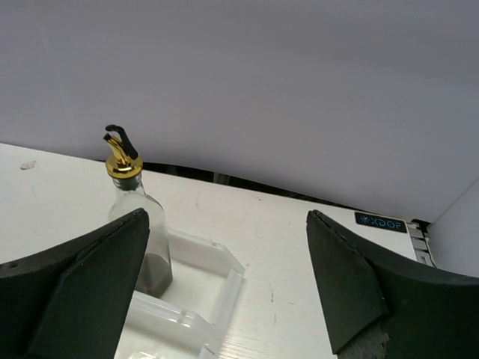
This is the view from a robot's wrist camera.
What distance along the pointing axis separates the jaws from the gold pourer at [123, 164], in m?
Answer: Approx. 0.111 m.
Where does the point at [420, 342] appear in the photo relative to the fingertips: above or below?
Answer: Below.
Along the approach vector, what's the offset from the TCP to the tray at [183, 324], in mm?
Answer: Approx. 13 mm.
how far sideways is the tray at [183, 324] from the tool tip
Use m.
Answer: Left 0.065 m.
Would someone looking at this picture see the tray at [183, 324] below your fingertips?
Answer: Yes.
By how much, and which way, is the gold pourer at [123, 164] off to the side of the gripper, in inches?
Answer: Left 4.2 in.
